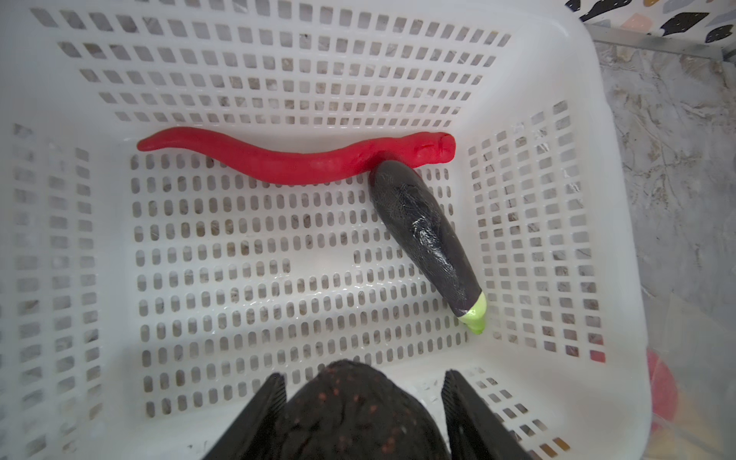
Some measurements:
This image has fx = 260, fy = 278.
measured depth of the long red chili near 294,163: 19.1cm
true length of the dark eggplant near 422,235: 14.7cm
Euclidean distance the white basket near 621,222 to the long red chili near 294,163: 21.6cm
